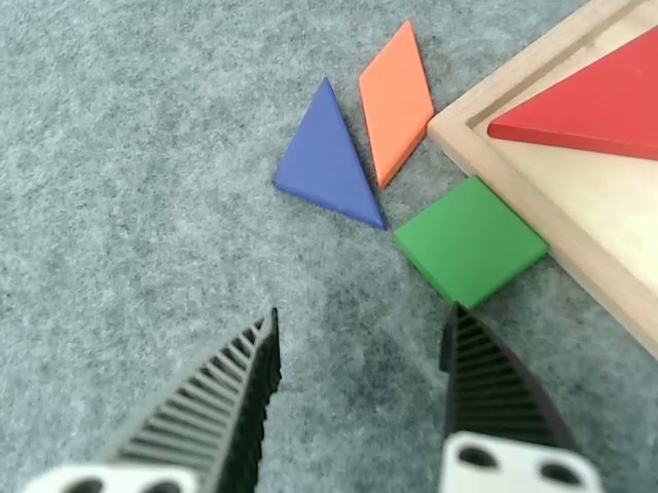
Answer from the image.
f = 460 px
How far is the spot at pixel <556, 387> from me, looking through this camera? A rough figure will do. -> 143 mm
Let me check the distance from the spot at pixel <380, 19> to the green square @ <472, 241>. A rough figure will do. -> 113 mm
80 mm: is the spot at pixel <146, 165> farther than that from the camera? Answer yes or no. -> Yes
